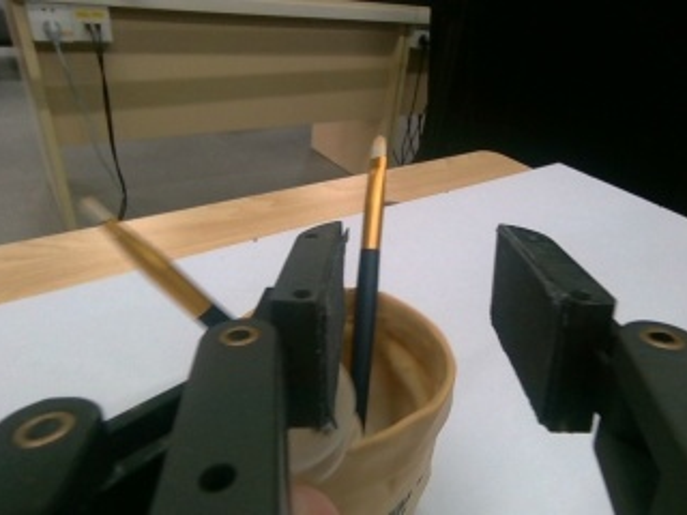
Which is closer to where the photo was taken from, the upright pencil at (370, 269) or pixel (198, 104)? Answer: The upright pencil at (370, 269).
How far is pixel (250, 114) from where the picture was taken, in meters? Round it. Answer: About 1.57 m.
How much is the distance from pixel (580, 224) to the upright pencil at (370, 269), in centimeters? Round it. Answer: About 34 cm.
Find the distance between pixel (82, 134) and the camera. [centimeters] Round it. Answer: About 132 cm.
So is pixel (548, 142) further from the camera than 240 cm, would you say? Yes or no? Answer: No.
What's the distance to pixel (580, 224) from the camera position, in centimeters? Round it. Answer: About 41 cm.
